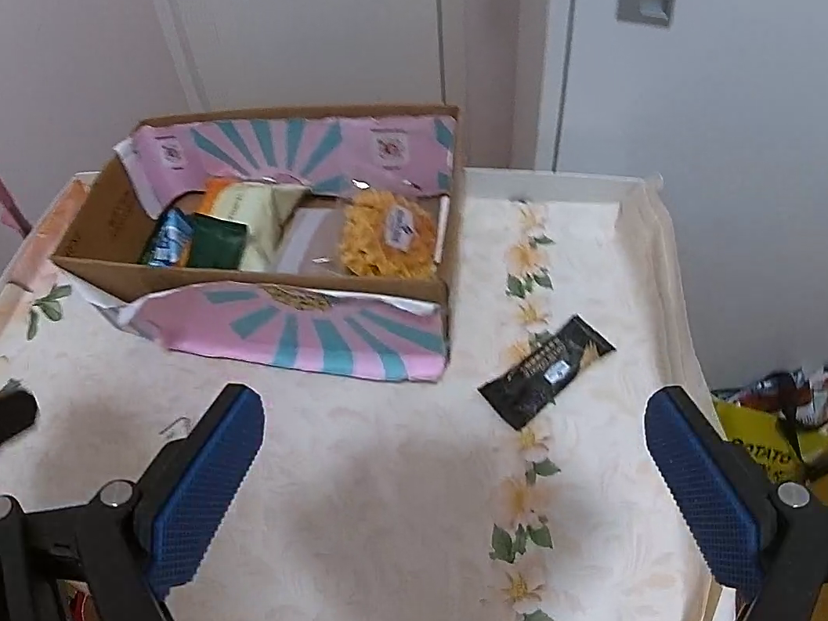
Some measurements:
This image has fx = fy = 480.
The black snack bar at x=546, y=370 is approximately 3 centimeters in width.
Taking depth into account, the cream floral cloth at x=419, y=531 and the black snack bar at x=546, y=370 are 14 centimeters apart.
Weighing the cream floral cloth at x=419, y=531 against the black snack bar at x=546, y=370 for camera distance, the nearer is the cream floral cloth.
